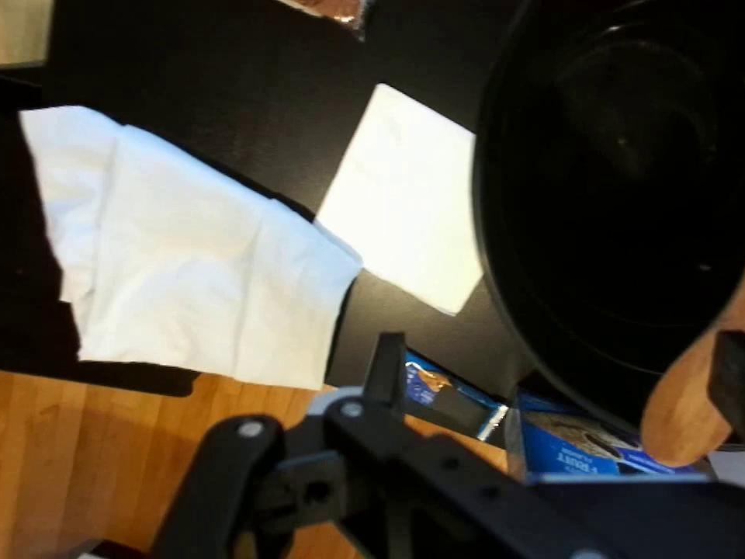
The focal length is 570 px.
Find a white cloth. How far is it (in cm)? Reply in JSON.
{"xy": [208, 280], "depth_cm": 55.1}
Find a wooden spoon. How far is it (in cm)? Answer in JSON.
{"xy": [684, 425], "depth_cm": 29.0}
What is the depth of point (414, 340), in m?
0.60
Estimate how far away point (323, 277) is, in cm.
52.6
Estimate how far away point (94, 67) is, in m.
0.51
